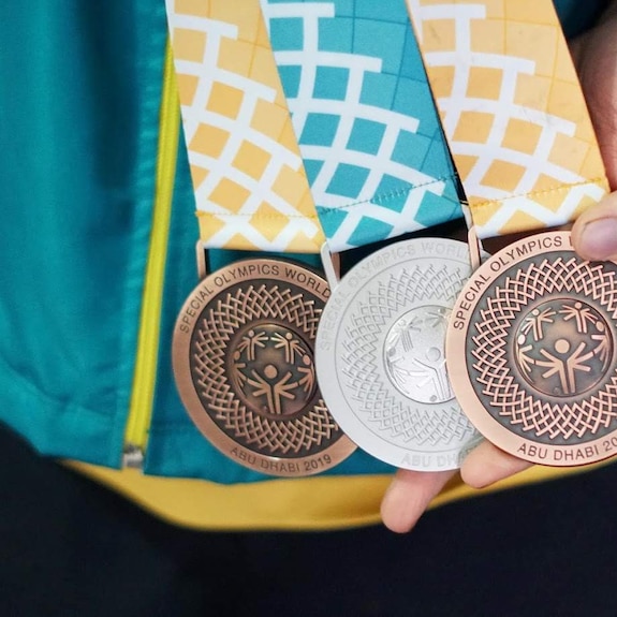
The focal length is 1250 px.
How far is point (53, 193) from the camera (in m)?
0.445
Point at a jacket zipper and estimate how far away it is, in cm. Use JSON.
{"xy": [155, 275], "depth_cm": 45.8}
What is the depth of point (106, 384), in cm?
46.8
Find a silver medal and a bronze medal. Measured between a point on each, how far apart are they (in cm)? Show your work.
Silver medal: pixel (397, 354), depth ≈ 43.9 cm
Bronze medal: pixel (562, 352), depth ≈ 42.3 cm
Offset across the image ≈ 5.7 cm
Depth offset = 43.9 − 42.3 = 1.6 cm
Straight-line distance = √(offset across the image² + depth offset²) = √(5.7² + 1.6²) = 5.9 cm
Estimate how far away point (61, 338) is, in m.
0.464
